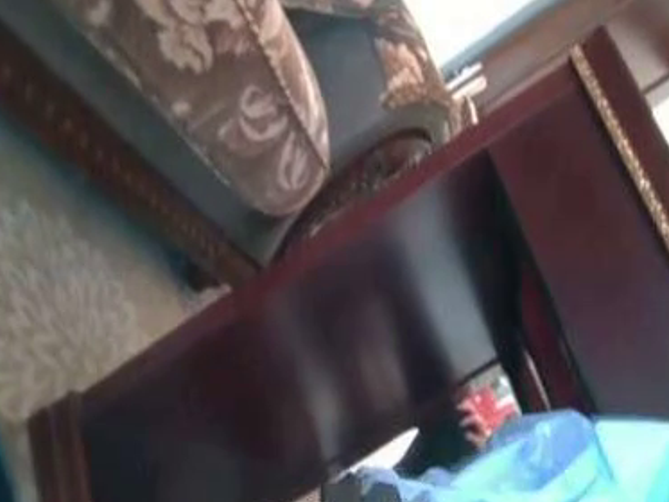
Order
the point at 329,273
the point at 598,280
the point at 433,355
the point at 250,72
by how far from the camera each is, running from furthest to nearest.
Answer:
the point at 433,355 > the point at 250,72 > the point at 329,273 > the point at 598,280

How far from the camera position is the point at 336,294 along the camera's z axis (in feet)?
2.65

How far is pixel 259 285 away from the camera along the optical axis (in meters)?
0.74

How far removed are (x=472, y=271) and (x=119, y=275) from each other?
679mm

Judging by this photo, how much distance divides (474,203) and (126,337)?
0.67m

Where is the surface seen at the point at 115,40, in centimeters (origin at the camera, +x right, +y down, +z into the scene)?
(-27.4, -19.7, 74.1)

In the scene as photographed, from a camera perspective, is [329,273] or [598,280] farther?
[329,273]

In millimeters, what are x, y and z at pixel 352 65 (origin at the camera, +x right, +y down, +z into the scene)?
(40, -312, 1342)

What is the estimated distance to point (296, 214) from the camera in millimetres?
1406

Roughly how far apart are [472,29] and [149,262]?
178.3cm

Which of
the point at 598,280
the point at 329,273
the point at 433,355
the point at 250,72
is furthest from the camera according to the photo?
the point at 433,355

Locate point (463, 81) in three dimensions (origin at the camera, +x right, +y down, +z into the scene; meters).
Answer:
(0.541, -0.530, 2.494)

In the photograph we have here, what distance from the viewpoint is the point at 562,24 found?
8.095ft

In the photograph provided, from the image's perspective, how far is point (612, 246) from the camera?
0.65 metres

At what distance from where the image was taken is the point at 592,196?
0.67m

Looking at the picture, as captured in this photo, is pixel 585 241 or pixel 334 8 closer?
pixel 585 241

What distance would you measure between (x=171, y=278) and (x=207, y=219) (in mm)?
180

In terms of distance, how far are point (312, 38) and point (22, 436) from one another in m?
0.89

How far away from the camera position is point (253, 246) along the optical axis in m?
1.40

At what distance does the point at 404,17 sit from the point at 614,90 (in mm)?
847

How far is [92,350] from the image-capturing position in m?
0.97

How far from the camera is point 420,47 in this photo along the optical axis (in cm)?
144.8

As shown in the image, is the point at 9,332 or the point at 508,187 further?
the point at 9,332
